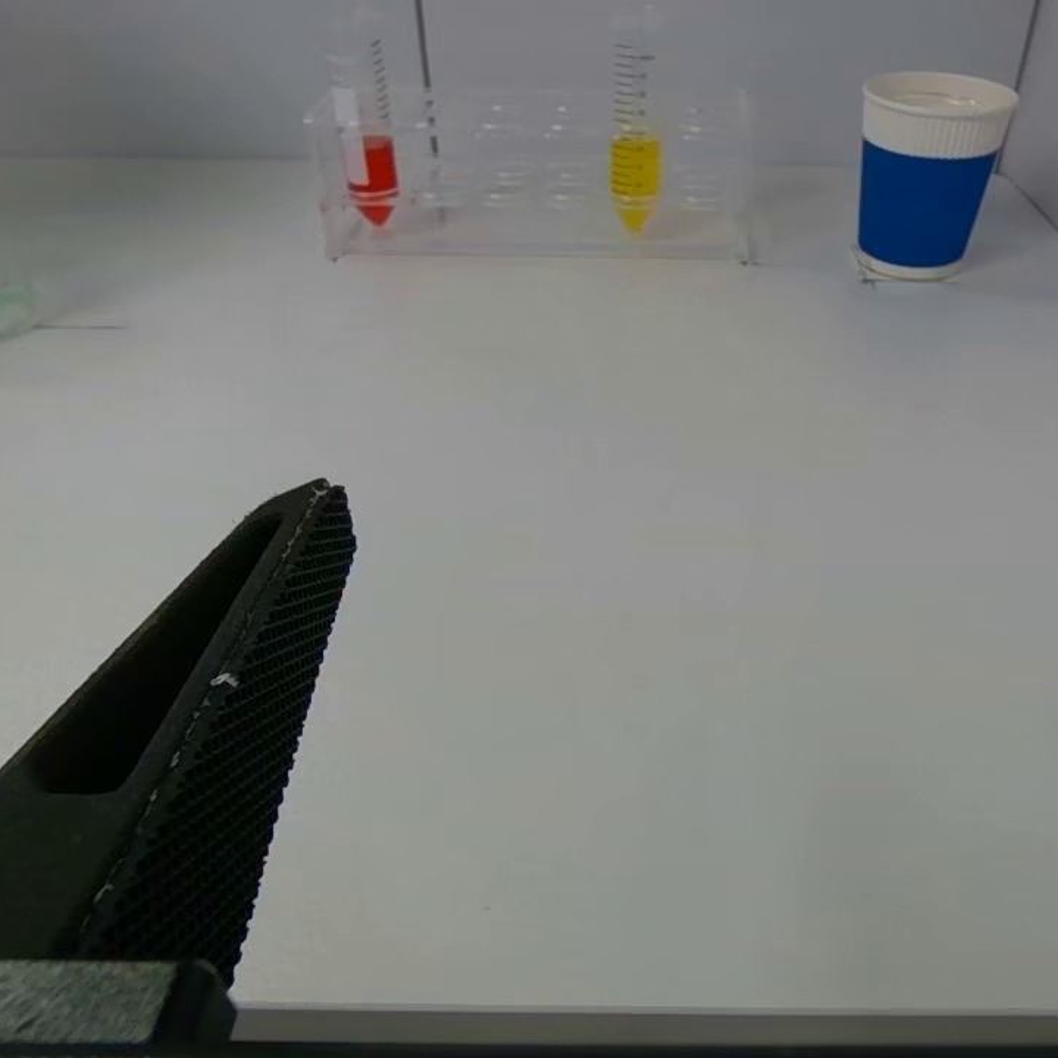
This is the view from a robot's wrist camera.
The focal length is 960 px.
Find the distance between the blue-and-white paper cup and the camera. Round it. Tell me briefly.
Looks like 46 centimeters.
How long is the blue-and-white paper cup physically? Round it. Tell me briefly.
Approximately 11 centimeters.
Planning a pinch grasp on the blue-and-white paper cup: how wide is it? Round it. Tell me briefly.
Maybe 6 centimeters.
